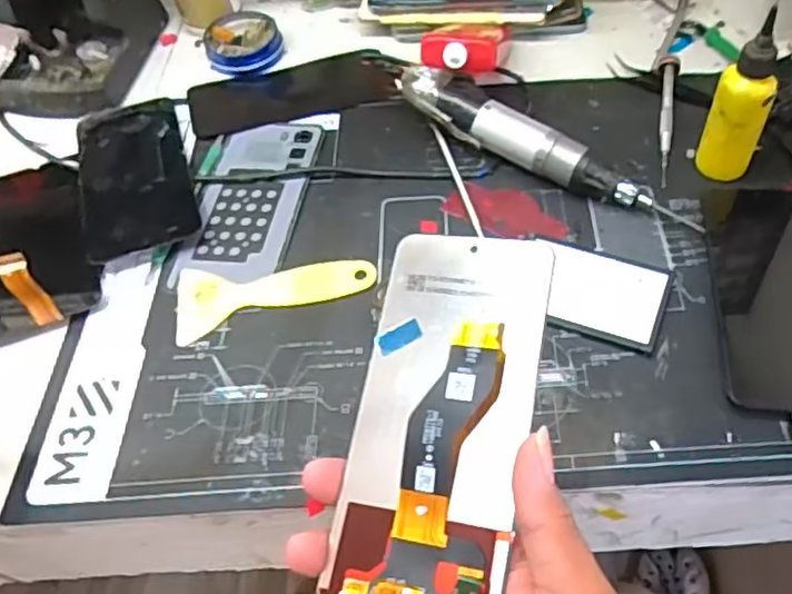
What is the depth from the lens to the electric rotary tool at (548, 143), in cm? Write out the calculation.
Edge pixels: (403, 68), (702, 233)
Real size parallel to the image plane ≈ 23.7 cm
Size in the image = √((702 − 403)² + (233 − 68)²) = 342 px
Focal length ≈ 680 px
Distance = focal length × real size ÷ size in the image = 680 × 23.7 ÷ 342 = 47.1 cm
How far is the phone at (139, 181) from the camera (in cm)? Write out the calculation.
Edge pixels: (115, 110), (147, 248)
Real size parallel to the image plane ≈ 10.3 cm
Size in the image = √((147 − 115)² + (248 − 110)²) = 142 px
Distance = focal length × real size ÷ size in the image = 680 × 10.3 ÷ 142 = 49.3 cm
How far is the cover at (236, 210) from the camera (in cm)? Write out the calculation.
Edge pixels: (325, 128), (168, 287)
Real size parallel to the image plane ≈ 15.9 cm
Size in the image = √((325 − 168)² + (287 − 128)²) = 223 px
Distance = focal length × real size ÷ size in the image = 680 × 15.9 ÷ 223 = 48.5 cm
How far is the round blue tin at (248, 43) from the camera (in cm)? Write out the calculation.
Edge pixels: (202, 43), (284, 43)
Real size parallel to the image plane ≈ 6.9 cm
Size in the image = 284 − 202 = 82 px
Distance = focal length × real size ÷ size in the image = 680 × 6.9 ÷ 82 = 57.2 cm
